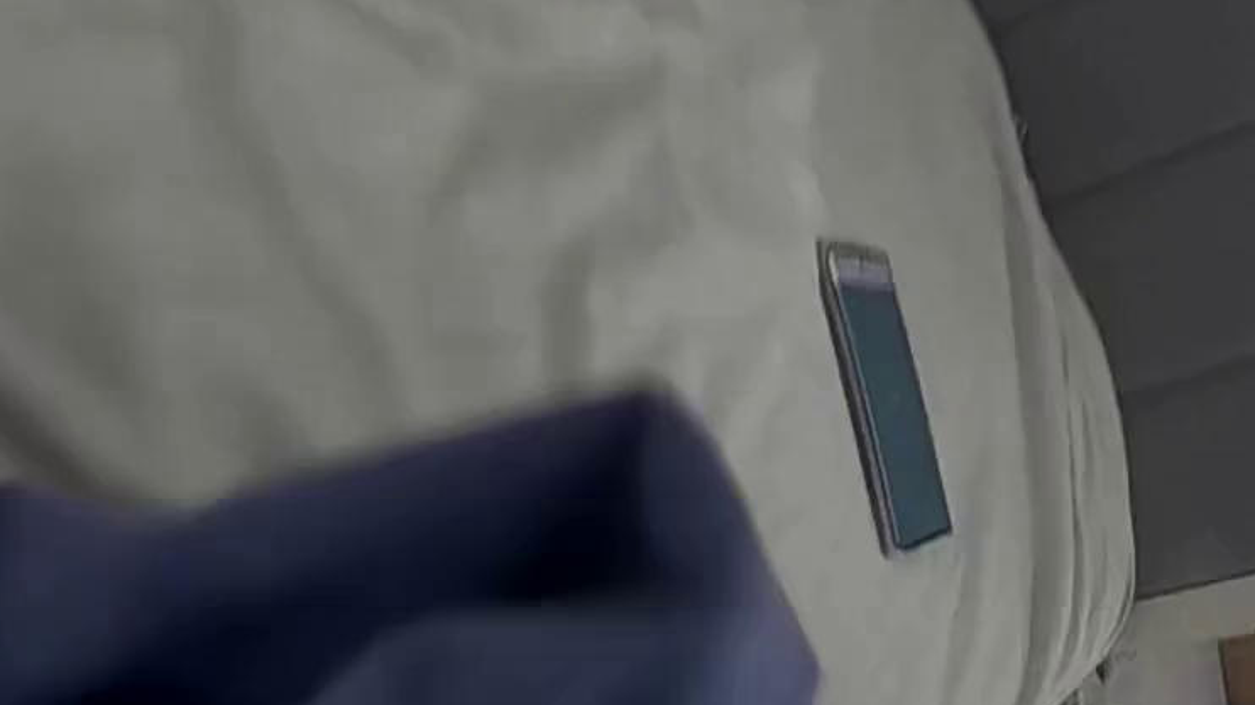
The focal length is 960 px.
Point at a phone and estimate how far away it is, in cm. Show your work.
Location: (885, 394)
Edge pixels: (847, 242), (920, 544)
Span in pixels = sqrt((920 - 847)**2 + (544 - 242)**2) = 311 px
True span ~ 16.6 cm
Depth = focal length * true span / span in pixels = 960 * 16.6 / 311 = 51.2 cm
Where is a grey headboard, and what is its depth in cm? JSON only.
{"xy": [1189, 142], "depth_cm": 60.9}
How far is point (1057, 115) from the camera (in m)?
0.680
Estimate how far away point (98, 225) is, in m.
0.222
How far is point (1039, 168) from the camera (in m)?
0.691
